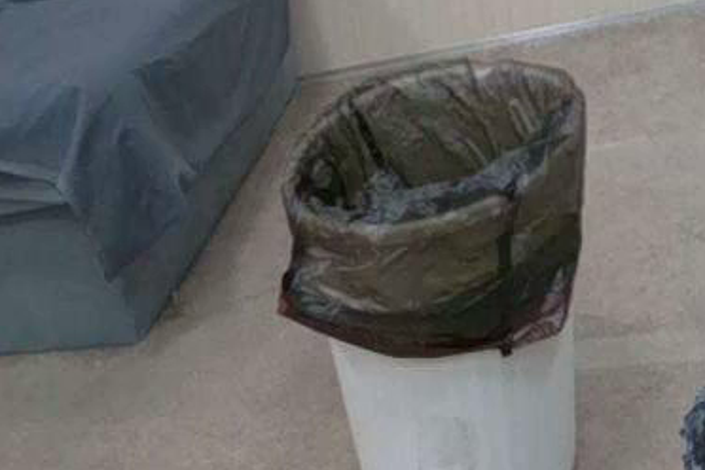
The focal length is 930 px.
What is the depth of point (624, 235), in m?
1.035
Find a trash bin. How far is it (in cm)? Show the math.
Pixel: (421, 253)
Opposite edges: (281, 298), (569, 308)
Apparent size = √((569 − 281)² + (308 − 298)²) = 288 px
Real size ≈ 21.7 cm
Distance from the camera = focal length × real size ÷ apparent size = 930 × 21.7 ÷ 288 = 70.1 cm
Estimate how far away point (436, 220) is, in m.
0.644
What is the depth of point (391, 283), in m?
0.667
